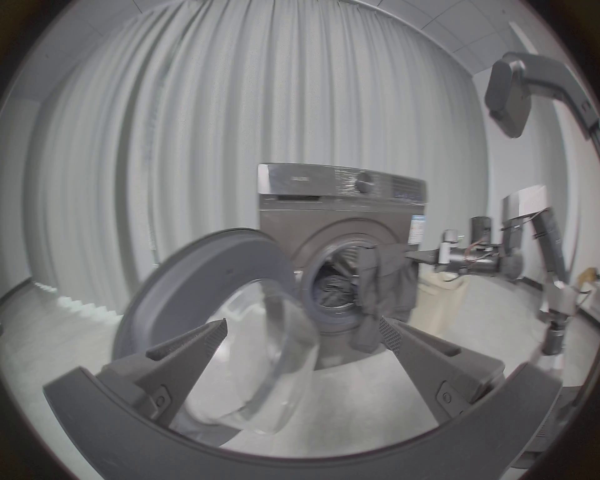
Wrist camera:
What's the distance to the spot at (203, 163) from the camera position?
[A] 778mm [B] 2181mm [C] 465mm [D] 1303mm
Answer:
[A] 778mm
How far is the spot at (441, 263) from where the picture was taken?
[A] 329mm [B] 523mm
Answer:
[A] 329mm
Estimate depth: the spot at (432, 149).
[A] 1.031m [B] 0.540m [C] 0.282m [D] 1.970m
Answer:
[A] 1.031m
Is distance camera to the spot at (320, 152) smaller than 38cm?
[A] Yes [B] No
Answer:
[B] No
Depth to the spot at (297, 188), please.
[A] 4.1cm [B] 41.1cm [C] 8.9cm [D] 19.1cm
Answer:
[B] 41.1cm
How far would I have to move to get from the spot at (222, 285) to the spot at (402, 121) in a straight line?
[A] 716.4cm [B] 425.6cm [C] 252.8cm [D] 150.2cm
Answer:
[D] 150.2cm
